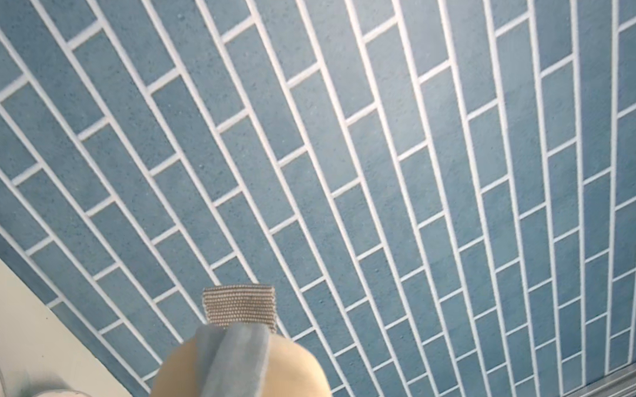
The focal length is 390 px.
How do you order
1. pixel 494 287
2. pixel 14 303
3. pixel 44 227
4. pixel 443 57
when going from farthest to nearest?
1. pixel 494 287
2. pixel 443 57
3. pixel 44 227
4. pixel 14 303

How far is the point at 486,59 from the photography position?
48.1 centimetres

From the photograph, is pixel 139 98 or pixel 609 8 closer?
pixel 139 98

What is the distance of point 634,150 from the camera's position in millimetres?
590

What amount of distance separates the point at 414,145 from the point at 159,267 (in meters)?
0.318

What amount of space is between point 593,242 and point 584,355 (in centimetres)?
22.1

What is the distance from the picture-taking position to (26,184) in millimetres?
350

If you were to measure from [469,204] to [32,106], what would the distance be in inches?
19.42

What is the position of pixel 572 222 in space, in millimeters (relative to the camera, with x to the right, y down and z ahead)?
(325, 39, 604)

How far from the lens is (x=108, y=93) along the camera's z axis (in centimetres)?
35.5

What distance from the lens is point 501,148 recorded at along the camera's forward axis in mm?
526

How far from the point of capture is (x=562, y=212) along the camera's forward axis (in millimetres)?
592

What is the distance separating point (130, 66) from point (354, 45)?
0.704ft

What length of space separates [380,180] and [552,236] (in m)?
0.273

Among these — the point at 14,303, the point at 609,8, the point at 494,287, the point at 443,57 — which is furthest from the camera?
the point at 494,287

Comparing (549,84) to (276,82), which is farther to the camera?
(549,84)

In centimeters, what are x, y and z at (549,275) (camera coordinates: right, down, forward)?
(31.9, 11.0, 63.0)

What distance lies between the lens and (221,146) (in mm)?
412

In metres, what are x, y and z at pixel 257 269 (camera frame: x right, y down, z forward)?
(-0.076, 0.083, 0.473)

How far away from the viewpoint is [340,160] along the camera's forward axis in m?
0.464

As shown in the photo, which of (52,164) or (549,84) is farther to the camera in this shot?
(549,84)

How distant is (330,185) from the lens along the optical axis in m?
0.470

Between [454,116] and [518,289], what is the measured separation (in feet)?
0.910
